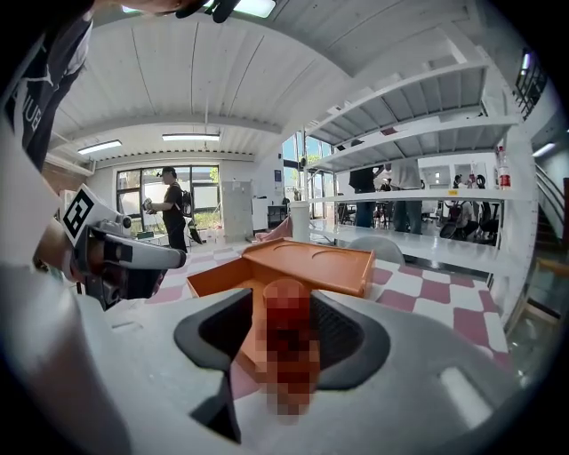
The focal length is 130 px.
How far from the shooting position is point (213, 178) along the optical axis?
4201 millimetres

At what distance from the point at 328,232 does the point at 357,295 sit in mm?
1371

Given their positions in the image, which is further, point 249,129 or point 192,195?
point 192,195

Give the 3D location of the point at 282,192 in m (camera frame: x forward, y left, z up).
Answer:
(5.194, -0.022, 1.299)

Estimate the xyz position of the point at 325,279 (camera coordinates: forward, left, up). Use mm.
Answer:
(163, -57, -71)

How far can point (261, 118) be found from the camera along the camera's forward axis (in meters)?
2.433

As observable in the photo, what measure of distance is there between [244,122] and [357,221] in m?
2.927

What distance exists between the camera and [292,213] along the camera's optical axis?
21.96 inches

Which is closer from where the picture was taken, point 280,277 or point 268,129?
point 280,277

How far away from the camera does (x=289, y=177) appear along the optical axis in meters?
5.389

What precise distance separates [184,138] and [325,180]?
6181mm

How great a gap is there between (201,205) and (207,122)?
2.816m

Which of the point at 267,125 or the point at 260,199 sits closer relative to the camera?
the point at 267,125

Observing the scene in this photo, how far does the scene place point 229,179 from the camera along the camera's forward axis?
4.225 m

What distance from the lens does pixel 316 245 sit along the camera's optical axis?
0.316 meters

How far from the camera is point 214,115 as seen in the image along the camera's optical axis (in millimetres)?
2075

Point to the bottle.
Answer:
(286, 320)

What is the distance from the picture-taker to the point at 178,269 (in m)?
0.341
